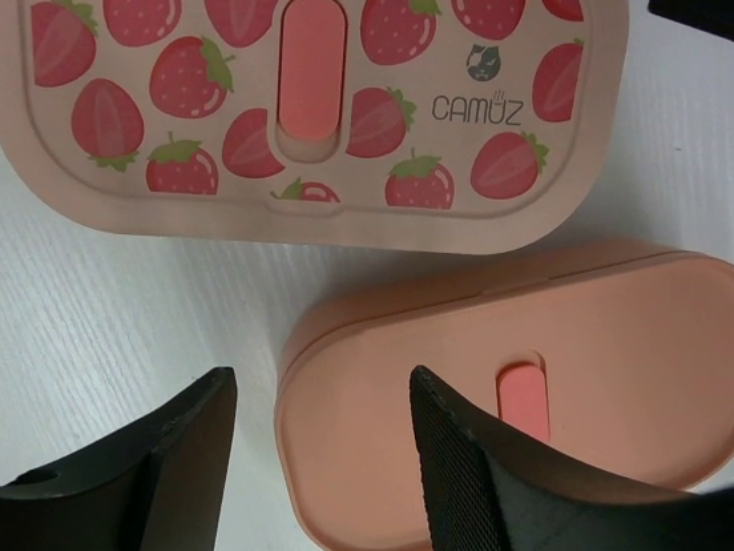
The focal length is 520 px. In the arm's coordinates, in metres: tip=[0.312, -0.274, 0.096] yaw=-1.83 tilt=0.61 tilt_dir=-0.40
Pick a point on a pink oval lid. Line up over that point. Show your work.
Pink oval lid: pixel (611, 334)
Where the gripper would land: (310, 341)
Gap right in the image ≈ 0.111 m
Gap up in the image ≈ -0.001 m
Image right, in the arm's axes = (cos(yaw), sin(yaw)) = (cos(-1.83), sin(-1.83)) = (-0.256, -0.967)
Image up, in the arm's axes = (-sin(yaw), cos(yaw)) = (0.967, -0.256)
Move = gap right · image right + gap up · image up = 0.111 · (-0.256, -0.967) + (-0.001) · (0.967, -0.256) = (-0.029, -0.107) m
Goal = tip + move = (0.312, -0.274) + (-0.029, -0.107) = (0.283, -0.381) m
Length of the move = √((-0.029)² + (-0.107)²) = 0.111 m
Lined up to begin with (within 0.02 m)? 0.111 ≥ 0.02, so no
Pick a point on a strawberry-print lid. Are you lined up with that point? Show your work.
Strawberry-print lid: pixel (132, 99)
Where the gripper would land: (310, 341)
Gap right in the image ≈ -0.052 m
Gap up in the image ≈ 0.078 m
Image right, in the arm's axes = (cos(yaw), sin(yaw)) = (cos(-1.83), sin(-1.83)) = (-0.256, -0.967)
Image up, in the arm's axes = (-sin(yaw), cos(yaw)) = (0.967, -0.256)
Move = gap right · image right + gap up · image up = -0.052 · (-0.256, -0.967) + 0.078 · (0.967, -0.256) = (0.089, 0.030) m
Goal = tip + move = (0.312, -0.274) + (0.089, 0.030) = (0.401, -0.244) m
Length of the move = √(0.089² + 0.030²) = 0.094 m
Lined up (within 0.02 m)? 0.094 ≥ 0.02, so no
